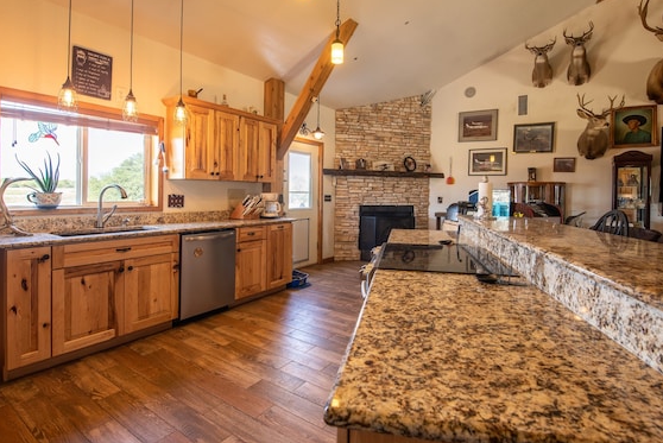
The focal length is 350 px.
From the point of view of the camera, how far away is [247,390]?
2.09 meters

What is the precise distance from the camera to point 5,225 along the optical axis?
7.95 ft

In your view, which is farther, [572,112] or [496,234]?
[572,112]

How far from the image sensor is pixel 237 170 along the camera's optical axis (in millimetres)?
3812

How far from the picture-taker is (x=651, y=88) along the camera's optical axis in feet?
14.9

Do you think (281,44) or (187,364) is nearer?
(187,364)

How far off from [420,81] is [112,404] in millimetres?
5645

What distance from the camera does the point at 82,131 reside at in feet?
9.56

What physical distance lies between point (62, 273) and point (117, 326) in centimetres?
56

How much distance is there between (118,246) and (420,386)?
263 cm

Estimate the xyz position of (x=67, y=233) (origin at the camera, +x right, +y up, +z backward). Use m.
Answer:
(-1.98, -0.09, -2.64)

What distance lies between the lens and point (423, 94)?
20.5 feet

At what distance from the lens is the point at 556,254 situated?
0.98 m

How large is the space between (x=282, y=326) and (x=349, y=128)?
13.1 feet

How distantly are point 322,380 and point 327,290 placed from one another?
2.03 m

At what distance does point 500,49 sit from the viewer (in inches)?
212

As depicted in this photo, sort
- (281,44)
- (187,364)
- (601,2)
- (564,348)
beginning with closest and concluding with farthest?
(564,348)
(187,364)
(281,44)
(601,2)

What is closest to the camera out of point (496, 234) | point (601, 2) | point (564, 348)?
point (564, 348)

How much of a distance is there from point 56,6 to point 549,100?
20.0 feet

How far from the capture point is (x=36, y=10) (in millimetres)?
2537

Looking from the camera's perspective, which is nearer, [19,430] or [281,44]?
[19,430]

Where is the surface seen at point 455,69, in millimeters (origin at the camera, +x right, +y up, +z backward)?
(2021, 2467, -5598)

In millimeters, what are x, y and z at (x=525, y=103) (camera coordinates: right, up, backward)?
(3121, 1885, -5510)
